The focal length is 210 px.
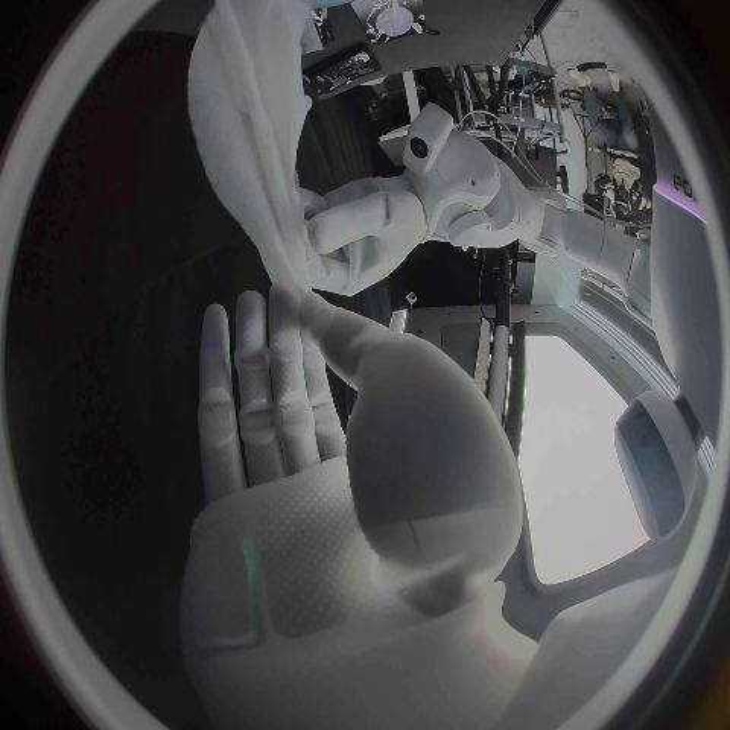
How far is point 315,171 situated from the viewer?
3.176 ft

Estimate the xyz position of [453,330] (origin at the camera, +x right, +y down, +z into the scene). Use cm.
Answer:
(127.8, -36.4, 259.5)

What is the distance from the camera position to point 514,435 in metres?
0.354

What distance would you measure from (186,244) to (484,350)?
839mm

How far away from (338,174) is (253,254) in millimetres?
1028

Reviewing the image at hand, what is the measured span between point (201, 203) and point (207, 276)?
18.0cm

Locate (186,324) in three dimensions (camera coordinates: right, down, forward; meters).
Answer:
(-0.462, -0.084, 0.424)

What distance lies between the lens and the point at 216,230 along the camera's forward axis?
1.578 feet

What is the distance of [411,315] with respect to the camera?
10.302ft

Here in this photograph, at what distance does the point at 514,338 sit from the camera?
1.509 feet

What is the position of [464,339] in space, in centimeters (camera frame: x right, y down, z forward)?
(134.7, -25.1, 242.6)

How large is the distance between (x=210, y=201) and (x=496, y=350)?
89.1 centimetres

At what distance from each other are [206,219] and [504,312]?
0.907 metres

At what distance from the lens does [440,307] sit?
9.998 ft

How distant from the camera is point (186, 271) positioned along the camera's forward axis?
0.408 meters

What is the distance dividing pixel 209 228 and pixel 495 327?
0.873 metres

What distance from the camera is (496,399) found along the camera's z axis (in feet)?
1.384

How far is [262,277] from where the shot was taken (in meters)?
0.687
